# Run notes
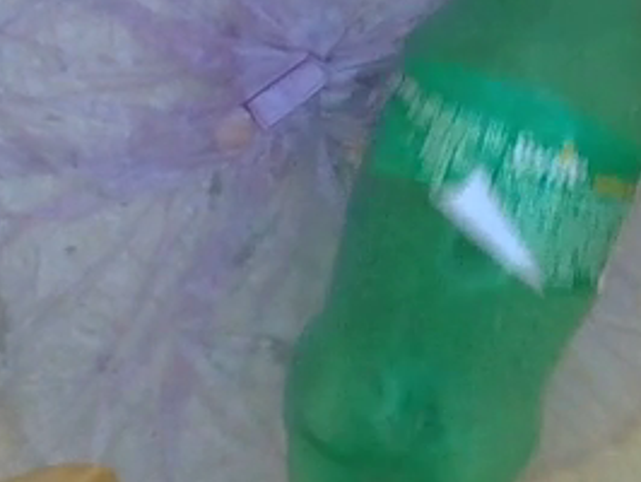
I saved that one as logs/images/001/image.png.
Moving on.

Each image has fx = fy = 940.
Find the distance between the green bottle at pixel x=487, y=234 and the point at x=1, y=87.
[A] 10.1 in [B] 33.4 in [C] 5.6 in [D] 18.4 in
[C]
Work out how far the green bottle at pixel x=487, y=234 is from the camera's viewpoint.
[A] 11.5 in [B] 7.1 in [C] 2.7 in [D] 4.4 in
[B]
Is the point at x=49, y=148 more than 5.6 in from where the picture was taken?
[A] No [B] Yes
[B]
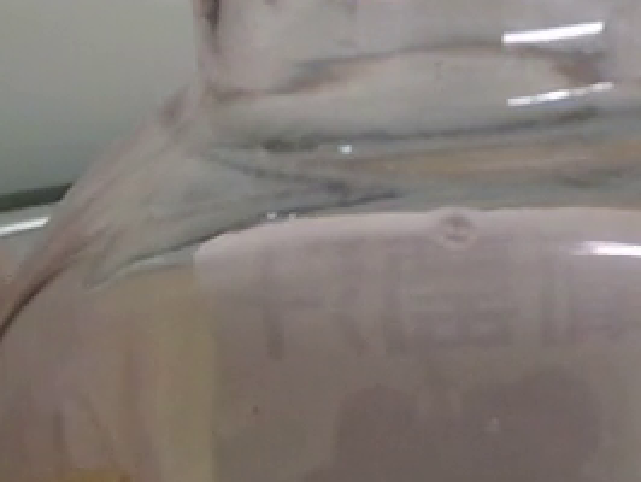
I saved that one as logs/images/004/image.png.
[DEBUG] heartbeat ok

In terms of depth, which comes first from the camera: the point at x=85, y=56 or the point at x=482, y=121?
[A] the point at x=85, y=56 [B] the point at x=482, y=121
[B]
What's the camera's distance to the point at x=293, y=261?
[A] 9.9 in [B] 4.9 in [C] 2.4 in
[C]
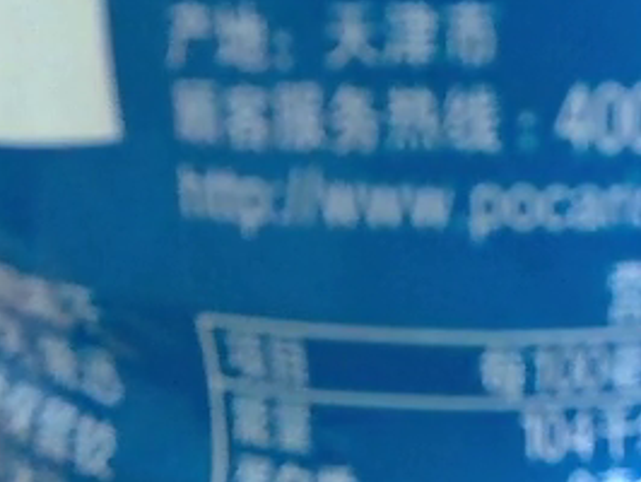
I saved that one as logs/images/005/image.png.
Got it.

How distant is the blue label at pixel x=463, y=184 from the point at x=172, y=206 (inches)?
0.6 in
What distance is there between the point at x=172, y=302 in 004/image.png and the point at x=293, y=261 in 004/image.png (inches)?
0.3 in
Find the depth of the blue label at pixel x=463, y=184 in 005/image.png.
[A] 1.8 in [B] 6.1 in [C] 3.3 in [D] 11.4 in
[A]
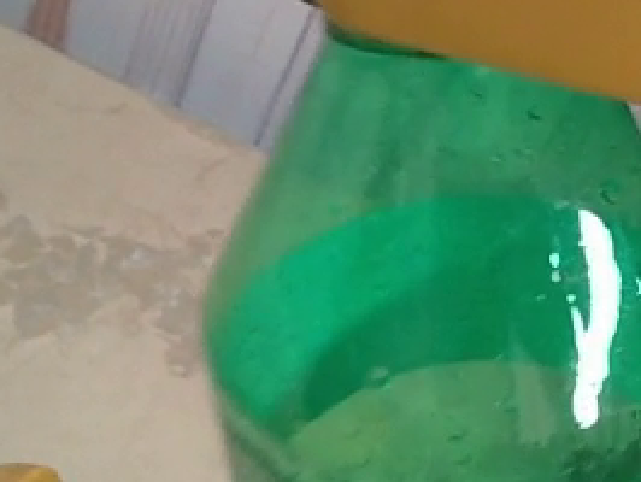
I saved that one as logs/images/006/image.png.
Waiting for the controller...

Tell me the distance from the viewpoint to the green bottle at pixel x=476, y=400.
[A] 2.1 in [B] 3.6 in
[B]
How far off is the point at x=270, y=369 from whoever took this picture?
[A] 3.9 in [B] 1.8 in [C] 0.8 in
[A]
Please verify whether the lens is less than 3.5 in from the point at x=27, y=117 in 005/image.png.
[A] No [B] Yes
[B]
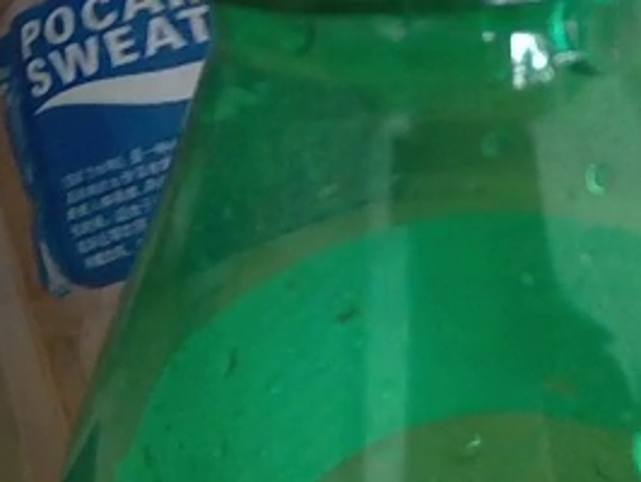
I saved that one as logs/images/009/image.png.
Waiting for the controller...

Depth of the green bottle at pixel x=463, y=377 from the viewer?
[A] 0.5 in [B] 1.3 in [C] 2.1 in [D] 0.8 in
[C]
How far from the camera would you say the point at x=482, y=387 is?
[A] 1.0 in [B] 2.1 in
[B]
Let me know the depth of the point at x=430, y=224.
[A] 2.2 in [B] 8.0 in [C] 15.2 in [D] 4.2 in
[A]
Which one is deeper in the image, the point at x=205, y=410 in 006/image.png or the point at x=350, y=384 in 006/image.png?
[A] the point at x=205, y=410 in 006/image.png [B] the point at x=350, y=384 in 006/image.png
[A]
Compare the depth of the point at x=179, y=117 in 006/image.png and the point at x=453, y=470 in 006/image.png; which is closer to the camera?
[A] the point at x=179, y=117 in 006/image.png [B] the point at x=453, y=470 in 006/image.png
[B]
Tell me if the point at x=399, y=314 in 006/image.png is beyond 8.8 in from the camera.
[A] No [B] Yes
[A]
